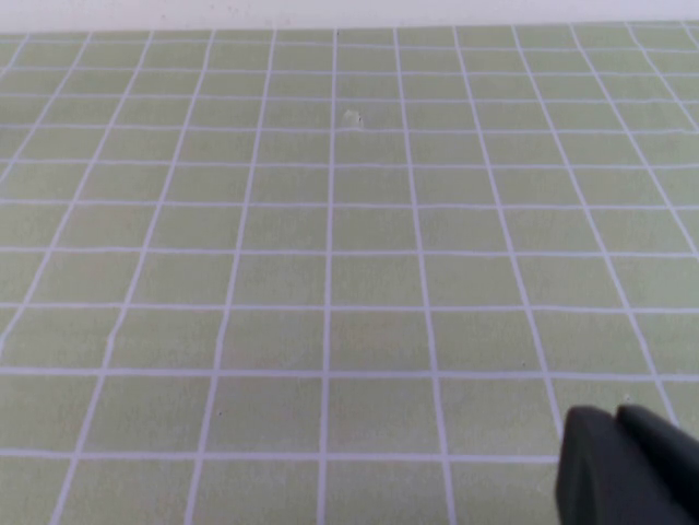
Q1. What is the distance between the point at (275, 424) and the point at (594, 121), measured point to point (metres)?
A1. 0.290

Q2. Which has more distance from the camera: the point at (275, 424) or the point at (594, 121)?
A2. point at (594, 121)

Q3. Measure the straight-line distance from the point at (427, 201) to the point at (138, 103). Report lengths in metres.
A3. 0.199

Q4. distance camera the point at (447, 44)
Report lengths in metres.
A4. 0.491

